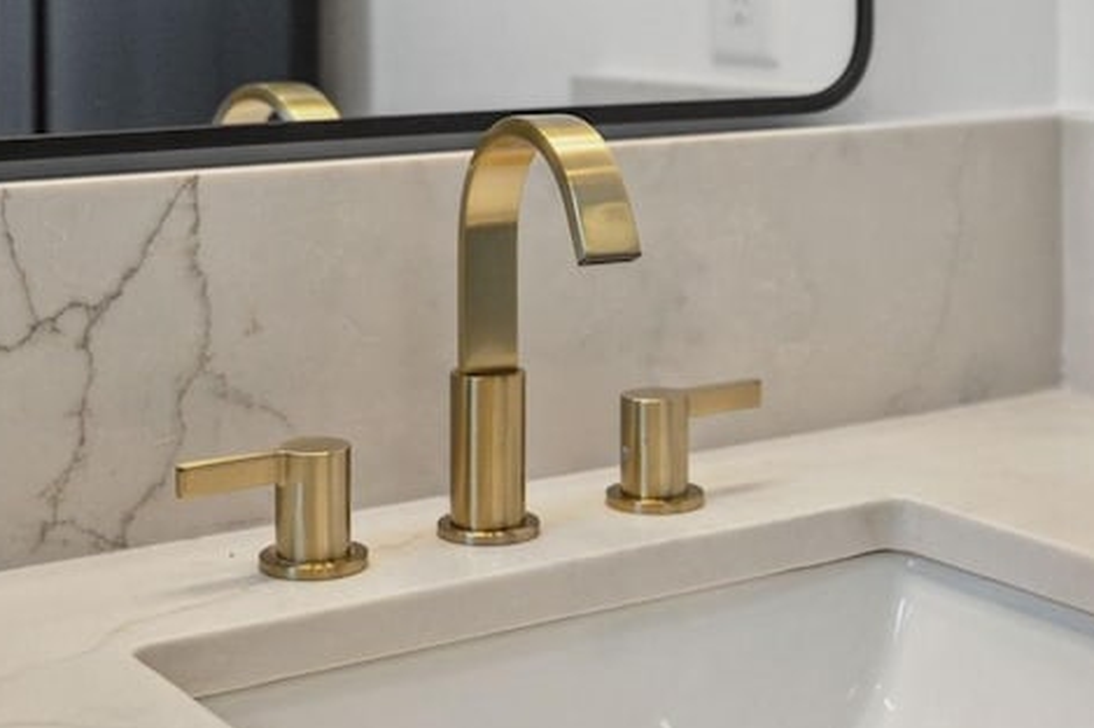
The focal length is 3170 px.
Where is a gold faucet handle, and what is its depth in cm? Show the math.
Position in the image: (292, 502)
Opposite edges: (190, 458), (367, 556)
Apparent span = √((367 − 190)² + (556 − 458)²) = 202 px
Real span ≈ 8.6 cm
Distance from the camera = focal length × real span ÷ apparent span = 3170 × 8.6 ÷ 202 = 135.0 cm
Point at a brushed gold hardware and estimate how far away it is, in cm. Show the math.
Position in the image: (495, 309)
Opposite edges: (463, 542), (556, 117)
Apparent span = √((556 − 463)² + (542 − 117)²) = 435 px
Real span ≈ 19.0 cm
Distance from the camera = focal length × real span ÷ apparent span = 3170 × 19.0 ÷ 435 = 138.5 cm
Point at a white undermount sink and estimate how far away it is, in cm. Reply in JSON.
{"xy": [719, 719], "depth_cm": 137.0}
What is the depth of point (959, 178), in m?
1.660
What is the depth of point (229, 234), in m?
1.403
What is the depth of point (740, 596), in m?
1.403
